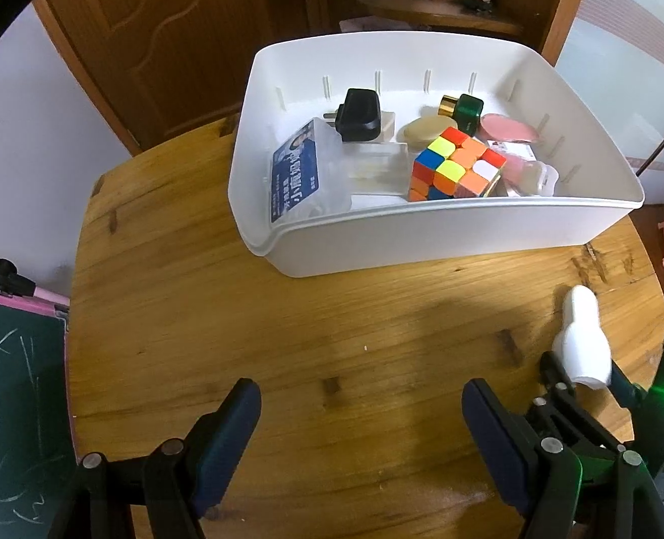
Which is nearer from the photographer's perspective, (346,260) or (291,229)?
(291,229)

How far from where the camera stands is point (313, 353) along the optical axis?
8.32 inches

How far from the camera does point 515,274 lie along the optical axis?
0.218 m

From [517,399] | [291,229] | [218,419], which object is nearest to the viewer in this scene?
[218,419]

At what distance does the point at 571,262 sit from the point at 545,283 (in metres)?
0.041

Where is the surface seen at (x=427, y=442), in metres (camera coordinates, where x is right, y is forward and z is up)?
(0.063, 0.177, -0.115)

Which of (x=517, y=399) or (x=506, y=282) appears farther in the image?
(x=506, y=282)

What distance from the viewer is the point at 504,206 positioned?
0.151 m

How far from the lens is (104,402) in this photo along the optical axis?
212 millimetres

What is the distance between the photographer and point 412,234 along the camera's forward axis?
0.594ft

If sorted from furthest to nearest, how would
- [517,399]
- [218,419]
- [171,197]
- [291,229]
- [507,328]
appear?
[171,197], [507,328], [517,399], [291,229], [218,419]

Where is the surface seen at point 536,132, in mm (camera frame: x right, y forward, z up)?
(216, 260, 158)

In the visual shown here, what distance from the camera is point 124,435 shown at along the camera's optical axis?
0.198 meters

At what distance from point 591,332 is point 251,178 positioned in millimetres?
277

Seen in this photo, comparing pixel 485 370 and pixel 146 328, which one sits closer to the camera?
pixel 485 370

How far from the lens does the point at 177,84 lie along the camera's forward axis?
0.883m

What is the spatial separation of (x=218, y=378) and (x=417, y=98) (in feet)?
1.137

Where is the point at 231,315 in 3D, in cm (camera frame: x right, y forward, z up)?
(-7.9, 23.0, -3.4)

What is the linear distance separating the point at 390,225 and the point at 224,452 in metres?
0.136

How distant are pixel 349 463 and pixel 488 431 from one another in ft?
0.436

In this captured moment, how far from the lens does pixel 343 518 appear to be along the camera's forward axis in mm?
161

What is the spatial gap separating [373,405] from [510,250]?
16.1cm

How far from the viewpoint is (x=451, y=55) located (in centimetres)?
26.5
